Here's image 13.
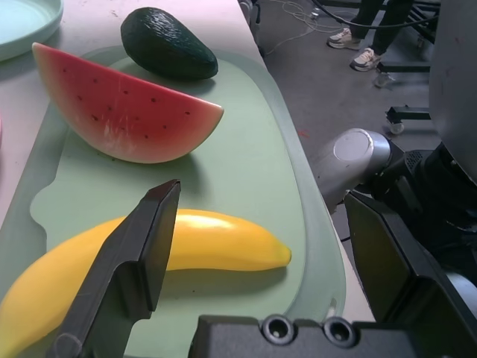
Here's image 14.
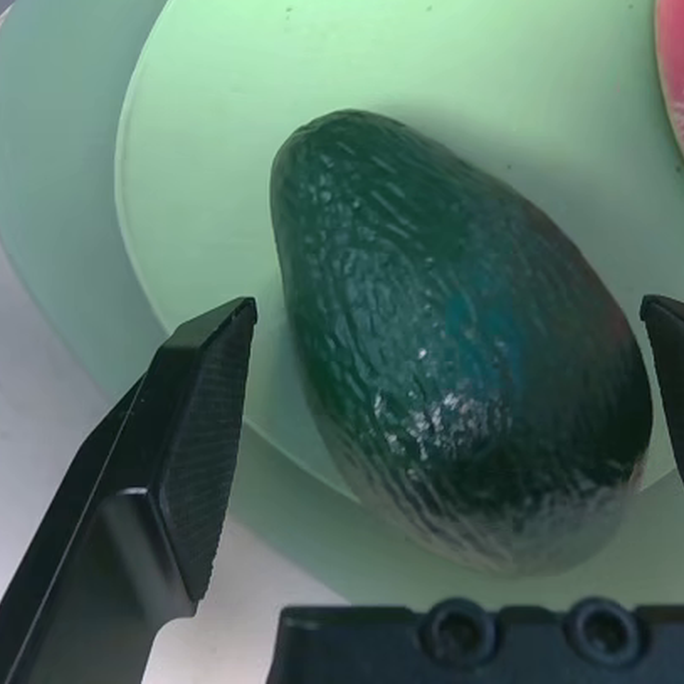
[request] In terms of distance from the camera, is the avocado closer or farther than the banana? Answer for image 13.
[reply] Farther
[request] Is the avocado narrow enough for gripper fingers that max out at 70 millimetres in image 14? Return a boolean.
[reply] True
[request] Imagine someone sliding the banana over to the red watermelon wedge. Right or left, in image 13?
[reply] Left
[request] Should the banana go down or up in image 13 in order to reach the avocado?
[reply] Up
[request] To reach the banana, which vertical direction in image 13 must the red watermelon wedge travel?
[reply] Down
